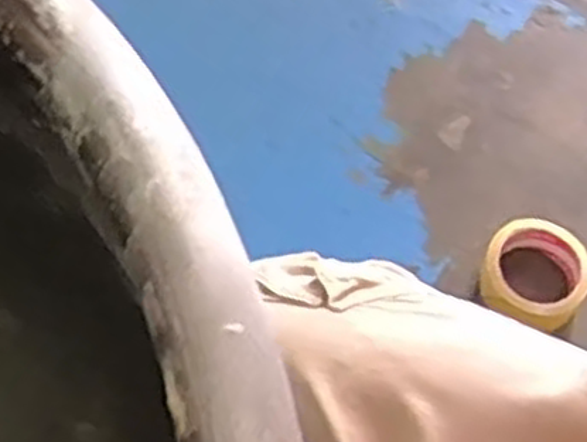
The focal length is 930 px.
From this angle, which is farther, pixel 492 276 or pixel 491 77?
pixel 491 77

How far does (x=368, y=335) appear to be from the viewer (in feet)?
1.97

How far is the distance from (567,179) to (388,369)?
1.670ft

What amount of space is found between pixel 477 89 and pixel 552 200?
0.15 metres

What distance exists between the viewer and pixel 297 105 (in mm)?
1017

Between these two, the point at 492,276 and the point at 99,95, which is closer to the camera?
the point at 99,95

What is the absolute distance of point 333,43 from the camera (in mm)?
1057

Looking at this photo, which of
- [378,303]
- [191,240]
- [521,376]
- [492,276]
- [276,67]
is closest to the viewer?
[191,240]

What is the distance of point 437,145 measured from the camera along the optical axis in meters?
1.02

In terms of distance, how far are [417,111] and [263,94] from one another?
177 millimetres

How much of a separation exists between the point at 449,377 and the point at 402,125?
51.0 centimetres

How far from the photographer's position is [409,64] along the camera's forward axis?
1.07 meters

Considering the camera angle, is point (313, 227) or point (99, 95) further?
point (313, 227)

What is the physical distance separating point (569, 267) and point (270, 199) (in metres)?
0.30

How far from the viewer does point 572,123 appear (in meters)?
1.04

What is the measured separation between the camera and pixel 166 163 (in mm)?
206

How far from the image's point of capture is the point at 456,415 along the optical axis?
56.0 cm

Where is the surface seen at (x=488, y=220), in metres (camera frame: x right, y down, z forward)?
(0.203, -0.002, 0.976)

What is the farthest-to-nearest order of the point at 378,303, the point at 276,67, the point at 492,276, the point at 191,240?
the point at 276,67 > the point at 492,276 > the point at 378,303 > the point at 191,240

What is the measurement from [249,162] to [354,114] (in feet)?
0.46

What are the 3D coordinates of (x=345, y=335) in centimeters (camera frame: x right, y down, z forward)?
(3.3, 7.1, 60.6)

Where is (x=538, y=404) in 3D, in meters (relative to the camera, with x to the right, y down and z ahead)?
(0.139, 0.103, 0.548)

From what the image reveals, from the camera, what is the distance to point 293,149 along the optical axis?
3.255 ft
